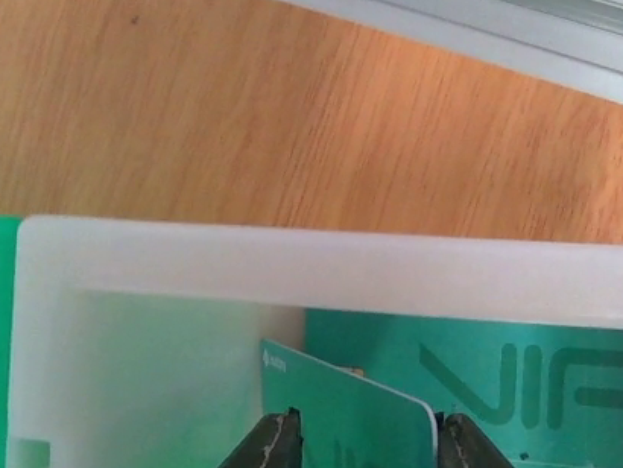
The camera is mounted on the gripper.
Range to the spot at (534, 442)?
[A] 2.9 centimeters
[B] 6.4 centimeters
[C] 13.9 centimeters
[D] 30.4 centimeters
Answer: [C]
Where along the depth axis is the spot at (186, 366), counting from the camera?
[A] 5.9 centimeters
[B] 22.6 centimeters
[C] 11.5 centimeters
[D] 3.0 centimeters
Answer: [C]
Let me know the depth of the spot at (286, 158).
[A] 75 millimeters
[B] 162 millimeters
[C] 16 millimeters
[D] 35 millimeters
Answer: [B]
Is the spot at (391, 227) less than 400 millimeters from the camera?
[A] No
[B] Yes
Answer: [B]
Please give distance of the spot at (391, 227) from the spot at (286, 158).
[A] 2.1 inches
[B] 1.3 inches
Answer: [B]
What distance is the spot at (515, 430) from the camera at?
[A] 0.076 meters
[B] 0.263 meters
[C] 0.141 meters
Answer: [C]
